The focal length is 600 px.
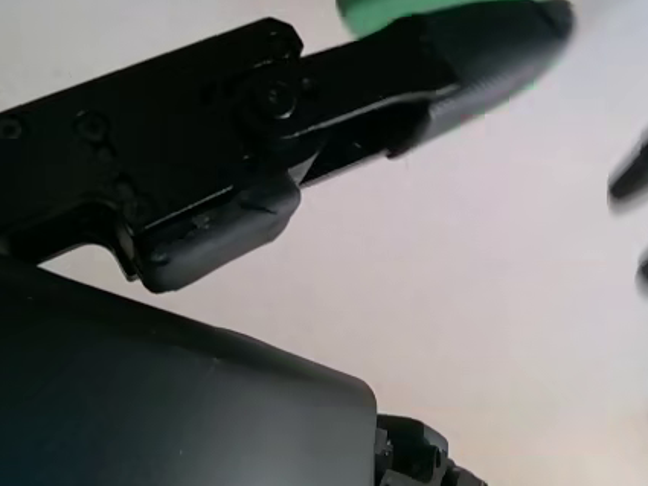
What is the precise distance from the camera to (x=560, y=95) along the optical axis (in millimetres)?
362

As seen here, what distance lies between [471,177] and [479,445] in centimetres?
55.1

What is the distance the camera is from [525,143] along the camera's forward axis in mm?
398

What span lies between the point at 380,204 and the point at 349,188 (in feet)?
0.098

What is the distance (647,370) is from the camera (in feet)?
2.181

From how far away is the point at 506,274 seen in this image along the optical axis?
20.73 inches

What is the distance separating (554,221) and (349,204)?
6.25 inches

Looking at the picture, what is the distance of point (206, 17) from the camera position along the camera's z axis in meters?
0.338

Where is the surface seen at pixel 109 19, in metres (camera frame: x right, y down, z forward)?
(-0.124, -0.130, 0.344)

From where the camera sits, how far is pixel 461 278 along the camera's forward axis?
1.762 feet

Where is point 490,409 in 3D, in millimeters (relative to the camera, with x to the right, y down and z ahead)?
(220, 220, 794)

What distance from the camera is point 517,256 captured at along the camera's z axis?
503 mm

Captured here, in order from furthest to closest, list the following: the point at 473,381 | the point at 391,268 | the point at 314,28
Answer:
1. the point at 473,381
2. the point at 391,268
3. the point at 314,28

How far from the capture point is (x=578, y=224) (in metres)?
0.461

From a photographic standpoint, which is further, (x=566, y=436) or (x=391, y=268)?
(x=566, y=436)

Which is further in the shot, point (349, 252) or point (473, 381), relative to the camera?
point (473, 381)

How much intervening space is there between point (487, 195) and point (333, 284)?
17.8 centimetres

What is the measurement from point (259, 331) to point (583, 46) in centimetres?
43.8

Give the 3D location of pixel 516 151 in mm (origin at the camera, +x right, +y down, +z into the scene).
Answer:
(130, -62, 405)

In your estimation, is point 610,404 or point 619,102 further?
point 610,404

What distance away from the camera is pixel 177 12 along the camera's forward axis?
33.7cm

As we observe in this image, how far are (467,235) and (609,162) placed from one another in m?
0.122

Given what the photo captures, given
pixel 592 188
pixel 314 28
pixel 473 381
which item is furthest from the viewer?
pixel 473 381
